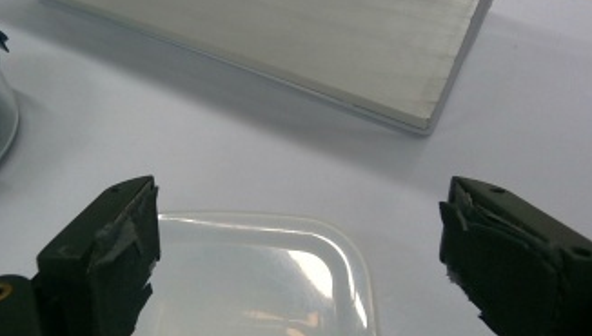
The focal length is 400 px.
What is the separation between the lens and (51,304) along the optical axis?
0.205ft

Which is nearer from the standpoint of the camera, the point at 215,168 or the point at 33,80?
the point at 215,168

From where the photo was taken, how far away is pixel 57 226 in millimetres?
236

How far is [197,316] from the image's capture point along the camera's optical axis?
20.6 centimetres

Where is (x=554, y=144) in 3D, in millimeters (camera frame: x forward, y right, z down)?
(267, 166, -15)

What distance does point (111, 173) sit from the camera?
0.259 m

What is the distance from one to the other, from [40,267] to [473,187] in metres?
0.088

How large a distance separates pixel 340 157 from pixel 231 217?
8.2 centimetres

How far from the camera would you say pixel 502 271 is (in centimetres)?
8.0

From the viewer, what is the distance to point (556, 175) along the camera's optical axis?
0.830 ft

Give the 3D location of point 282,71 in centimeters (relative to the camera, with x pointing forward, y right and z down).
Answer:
(29.3, -1.1, -7.1)

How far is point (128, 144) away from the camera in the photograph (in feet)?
0.895

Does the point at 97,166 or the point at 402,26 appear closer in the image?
the point at 97,166

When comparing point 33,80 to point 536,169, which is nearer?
point 536,169

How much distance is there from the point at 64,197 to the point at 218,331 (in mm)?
139

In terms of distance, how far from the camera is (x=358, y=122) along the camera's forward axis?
0.280 m

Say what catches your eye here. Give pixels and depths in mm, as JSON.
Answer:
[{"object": "square lid", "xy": [246, 315], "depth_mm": 206}, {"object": "basket", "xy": [291, 33], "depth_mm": 315}]

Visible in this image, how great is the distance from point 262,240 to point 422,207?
9.8 cm
